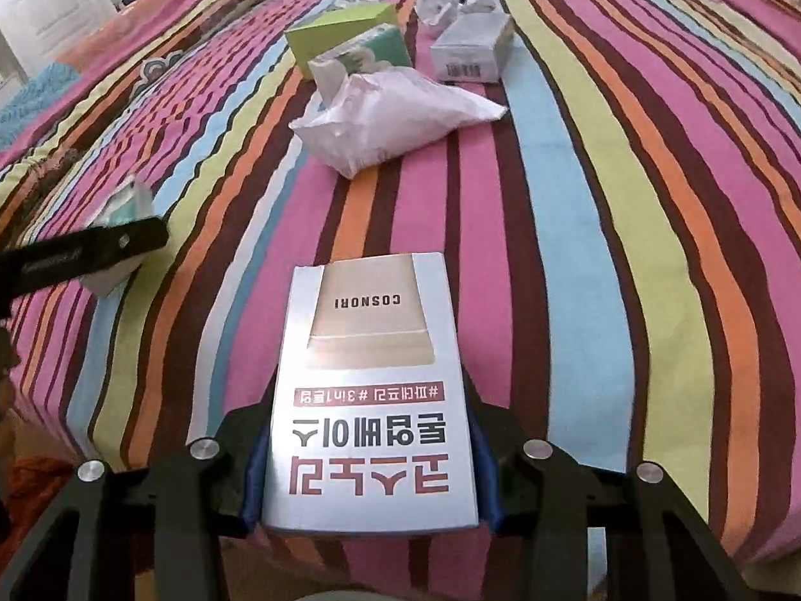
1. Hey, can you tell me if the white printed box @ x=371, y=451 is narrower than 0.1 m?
yes
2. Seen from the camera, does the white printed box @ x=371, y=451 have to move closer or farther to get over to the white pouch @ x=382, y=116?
farther
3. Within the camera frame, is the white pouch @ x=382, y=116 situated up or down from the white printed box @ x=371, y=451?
up
